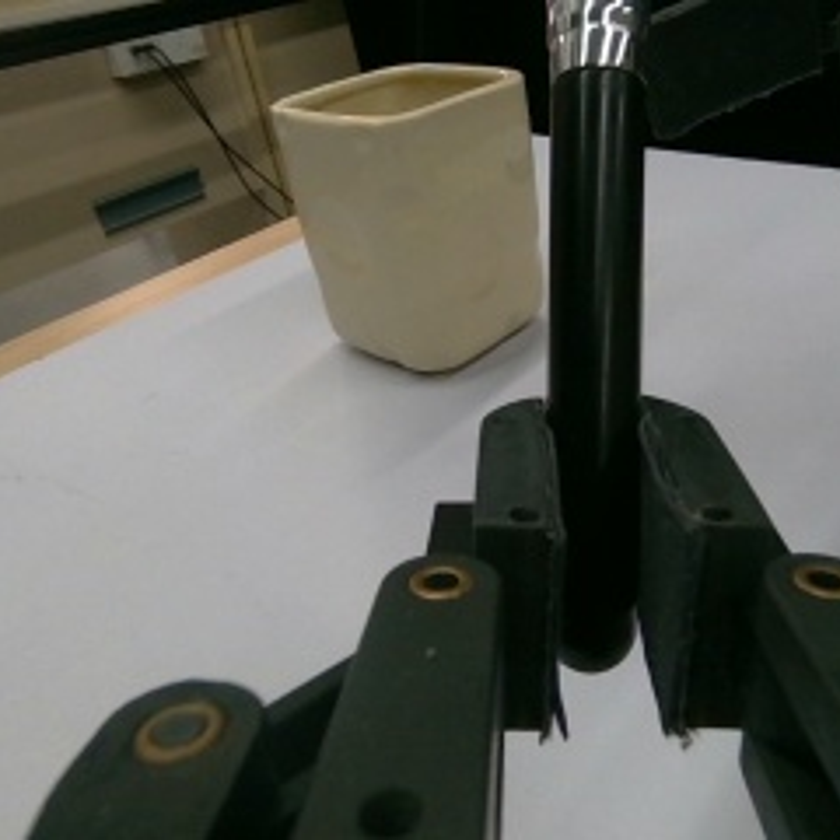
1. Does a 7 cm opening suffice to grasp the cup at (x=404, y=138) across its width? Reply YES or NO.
NO
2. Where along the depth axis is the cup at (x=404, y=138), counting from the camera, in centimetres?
approximately 26.2 cm
